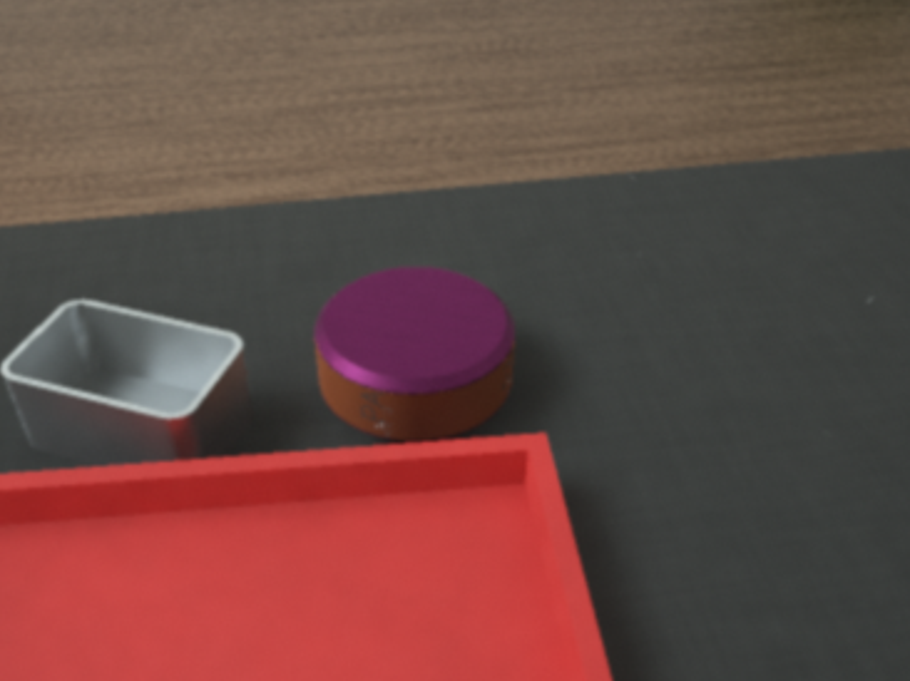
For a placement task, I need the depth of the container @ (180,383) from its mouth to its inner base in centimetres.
4
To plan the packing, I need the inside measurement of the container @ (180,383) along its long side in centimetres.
8
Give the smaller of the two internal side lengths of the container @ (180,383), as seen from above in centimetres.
5
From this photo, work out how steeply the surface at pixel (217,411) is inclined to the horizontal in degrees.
90
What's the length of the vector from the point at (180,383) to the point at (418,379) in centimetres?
11
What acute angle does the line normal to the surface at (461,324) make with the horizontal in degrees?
90
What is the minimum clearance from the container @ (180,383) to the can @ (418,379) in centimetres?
3
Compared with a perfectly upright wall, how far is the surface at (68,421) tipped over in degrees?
0
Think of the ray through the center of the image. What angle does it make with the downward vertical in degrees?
51
